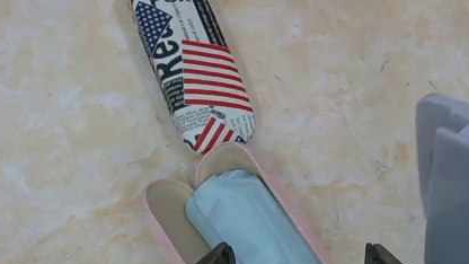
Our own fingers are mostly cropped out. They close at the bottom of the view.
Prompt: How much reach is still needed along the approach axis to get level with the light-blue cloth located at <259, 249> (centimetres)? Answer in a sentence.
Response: The approach-axis offset between the TCP and the light-blue cloth located at <259, 249> is 10.4 cm.

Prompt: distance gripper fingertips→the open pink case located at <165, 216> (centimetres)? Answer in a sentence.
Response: The gap between the jaw tips and the open pink case located at <165, 216> is about 17.4 cm.

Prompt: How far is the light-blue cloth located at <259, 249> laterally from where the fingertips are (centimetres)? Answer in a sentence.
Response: To line the gripper up with the light-blue cloth located at <259, 249>, it needs to move 3.0 cm to the left.

